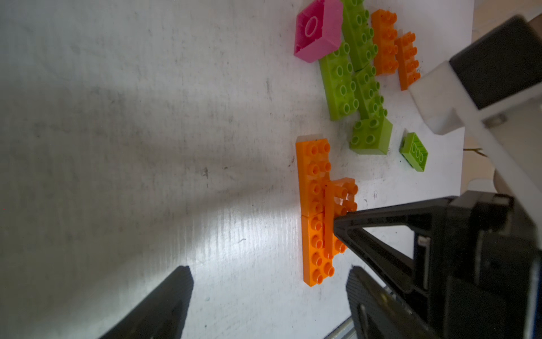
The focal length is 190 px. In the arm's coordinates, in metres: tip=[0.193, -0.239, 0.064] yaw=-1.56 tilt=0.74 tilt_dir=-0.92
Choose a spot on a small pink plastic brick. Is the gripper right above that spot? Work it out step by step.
Small pink plastic brick: pixel (319, 24)
Where the gripper would land: (227, 241)
Offset right in the picture ≈ 0.059 m
Offset up in the picture ≈ 0.145 m
Picture right, in the arm's axes = (cos(yaw), sin(yaw)) = (cos(-1.56), sin(-1.56)) = (0.011, -1.000)
Picture up, in the arm's axes = (-sin(yaw), cos(yaw)) = (1.000, 0.011)
Move = offset right × picture right + offset up × picture up = 0.059 × (0.011, -1.000) + 0.145 × (1.000, 0.011) = (0.146, -0.057) m
Target = tip + move = (0.193, -0.239) + (0.146, -0.057) = (0.339, -0.296) m
Distance to move = √(0.146² + (-0.057)²) = 0.157 m
Lined up (within 0.02 m)? 0.157 ≥ 0.02, so no
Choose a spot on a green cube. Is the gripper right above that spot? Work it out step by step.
Green cube: pixel (336, 66)
Where the gripper would land: (227, 241)
Offset right in the picture ≈ 0.096 m
Offset up in the picture ≈ 0.131 m
Picture right, in the arm's axes = (cos(yaw), sin(yaw)) = (cos(-1.56), sin(-1.56)) = (0.011, -1.000)
Picture up, in the arm's axes = (-sin(yaw), cos(yaw)) = (1.000, 0.011)
Move = offset right × picture right + offset up × picture up = 0.096 × (0.011, -1.000) + 0.131 × (1.000, 0.011) = (0.132, -0.095) m
Target = tip + move = (0.193, -0.239) + (0.132, -0.095) = (0.325, -0.334) m
Distance to move = √(0.132² + (-0.095)²) = 0.163 m
Lined up (within 0.02 m)? 0.163 ≥ 0.02, so no
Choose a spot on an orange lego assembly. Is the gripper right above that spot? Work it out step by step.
Orange lego assembly: pixel (409, 75)
Where the gripper would land: (227, 241)
Offset right in the picture ≈ 0.254 m
Offset up in the picture ≈ 0.158 m
Picture right, in the arm's axes = (cos(yaw), sin(yaw)) = (cos(-1.56), sin(-1.56)) = (0.011, -1.000)
Picture up, in the arm's axes = (-sin(yaw), cos(yaw)) = (1.000, 0.011)
Move = offset right × picture right + offset up × picture up = 0.254 × (0.011, -1.000) + 0.158 × (1.000, 0.011) = (0.161, -0.252) m
Target = tip + move = (0.193, -0.239) + (0.161, -0.252) = (0.354, -0.491) m
Distance to move = √(0.161² + (-0.252)²) = 0.299 m
Lined up (within 0.02 m)? 0.299 ≥ 0.02, so no
